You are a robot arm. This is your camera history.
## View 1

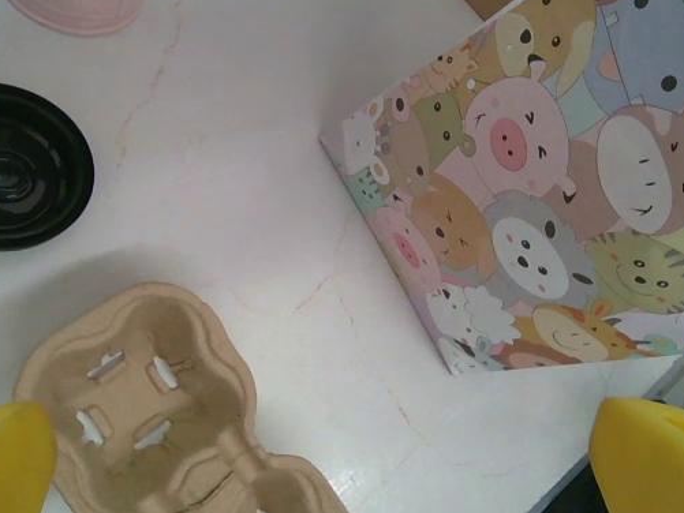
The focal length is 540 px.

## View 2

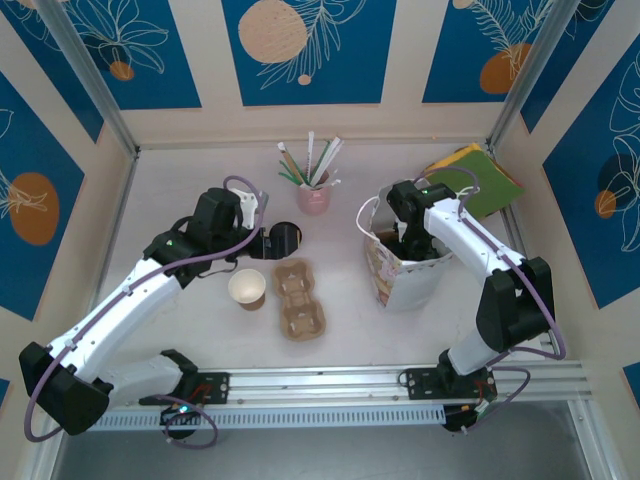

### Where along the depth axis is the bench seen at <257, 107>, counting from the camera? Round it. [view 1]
~0.38 metres

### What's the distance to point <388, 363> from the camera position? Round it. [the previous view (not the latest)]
~0.39 metres

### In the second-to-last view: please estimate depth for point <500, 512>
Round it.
~0.42 metres

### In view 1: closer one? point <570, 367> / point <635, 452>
point <635, 452>

